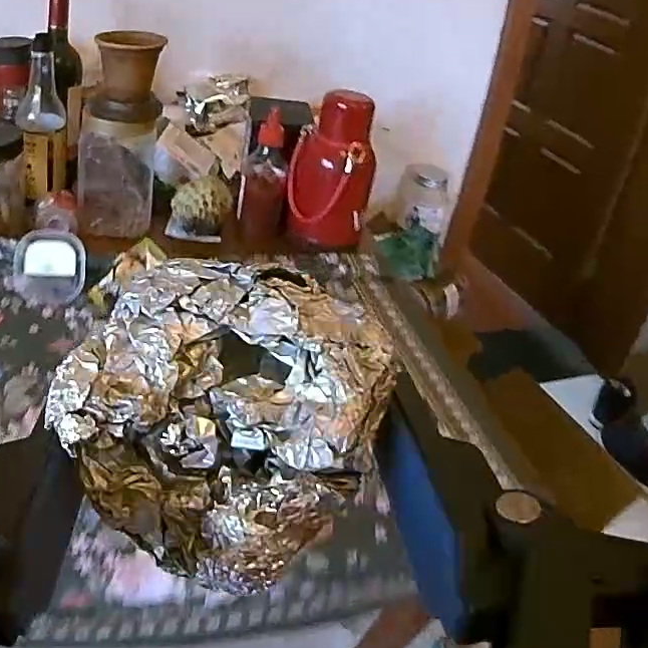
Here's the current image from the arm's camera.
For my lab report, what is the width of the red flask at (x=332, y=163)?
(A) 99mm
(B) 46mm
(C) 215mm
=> (A)
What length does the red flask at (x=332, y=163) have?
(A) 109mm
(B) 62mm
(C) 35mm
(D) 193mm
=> (D)
